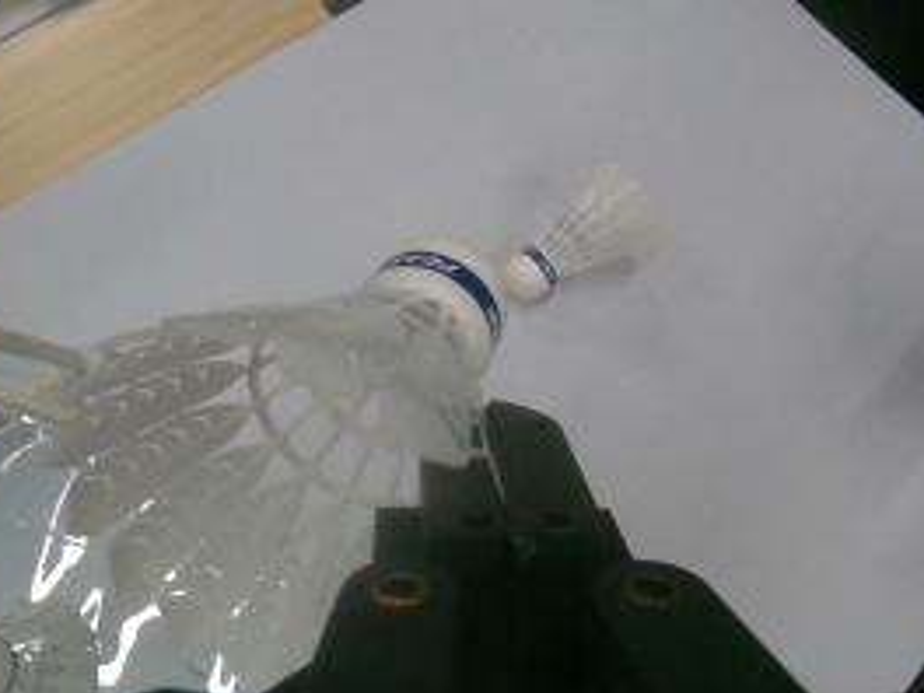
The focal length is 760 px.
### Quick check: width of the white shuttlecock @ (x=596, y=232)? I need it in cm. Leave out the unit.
3.8

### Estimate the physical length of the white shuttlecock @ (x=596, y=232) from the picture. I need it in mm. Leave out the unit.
78

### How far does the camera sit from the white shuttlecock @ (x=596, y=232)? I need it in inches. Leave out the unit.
15.7

